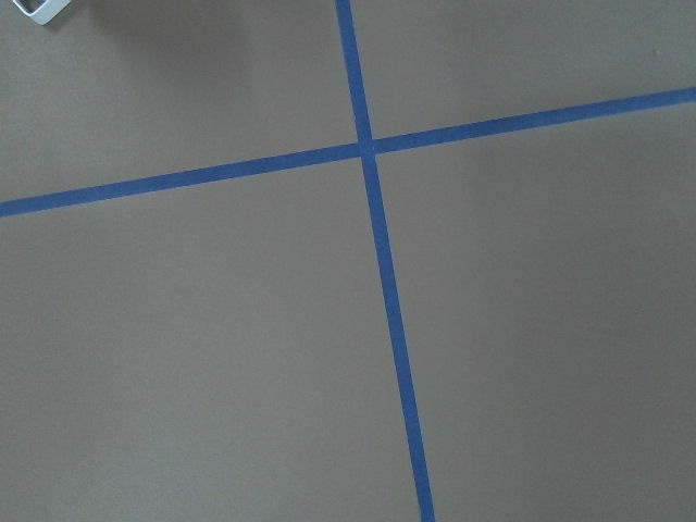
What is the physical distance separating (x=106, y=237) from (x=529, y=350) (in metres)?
0.299

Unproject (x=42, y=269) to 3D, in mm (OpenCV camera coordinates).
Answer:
(-208, 3, 344)

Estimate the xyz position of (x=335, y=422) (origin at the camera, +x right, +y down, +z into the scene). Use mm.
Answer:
(-9, 109, 349)

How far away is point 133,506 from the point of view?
0.351m

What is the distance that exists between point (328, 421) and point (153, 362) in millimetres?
127

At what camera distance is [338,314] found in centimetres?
34.6

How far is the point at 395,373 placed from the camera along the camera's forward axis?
34.8 cm

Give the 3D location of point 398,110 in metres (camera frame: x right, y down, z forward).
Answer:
(0.034, -0.104, 0.342)

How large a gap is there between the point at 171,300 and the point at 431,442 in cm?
20.3

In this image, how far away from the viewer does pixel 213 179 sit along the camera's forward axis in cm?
34.2

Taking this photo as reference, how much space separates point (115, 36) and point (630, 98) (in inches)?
13.77

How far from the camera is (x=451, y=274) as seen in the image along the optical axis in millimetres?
346

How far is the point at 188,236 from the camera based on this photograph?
0.344m

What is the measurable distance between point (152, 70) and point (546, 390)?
346mm

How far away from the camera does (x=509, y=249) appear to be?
345 mm

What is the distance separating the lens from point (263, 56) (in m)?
0.340

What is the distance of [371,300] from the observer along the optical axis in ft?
1.135

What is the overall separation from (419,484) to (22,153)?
0.353 metres
